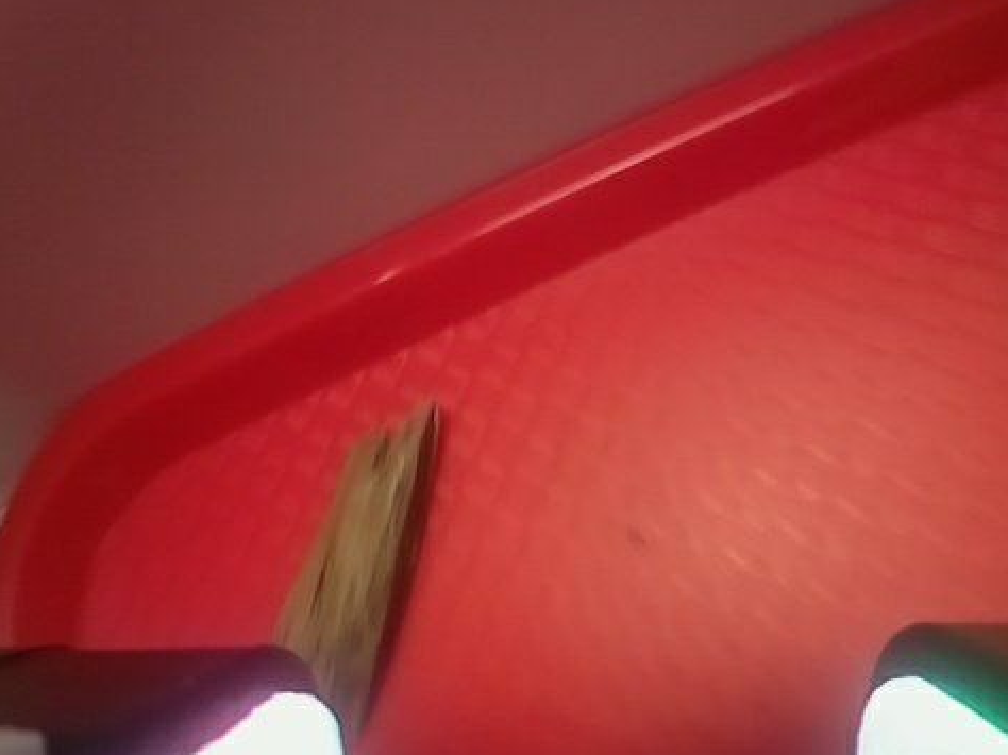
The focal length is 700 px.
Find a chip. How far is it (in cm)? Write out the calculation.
Position in the image: (373, 549)
Endpoints: (314, 541), (411, 573)
Size in the image = √((411 - 314)² + (573 - 541)²) = 102 px
True size ≈ 2.5 cm
Depth = focal length · true size / size in the image = 700 · 2.5 / 102 = 17.2 cm
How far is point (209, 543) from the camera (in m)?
0.18
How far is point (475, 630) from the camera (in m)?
0.16
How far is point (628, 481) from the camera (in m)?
0.16
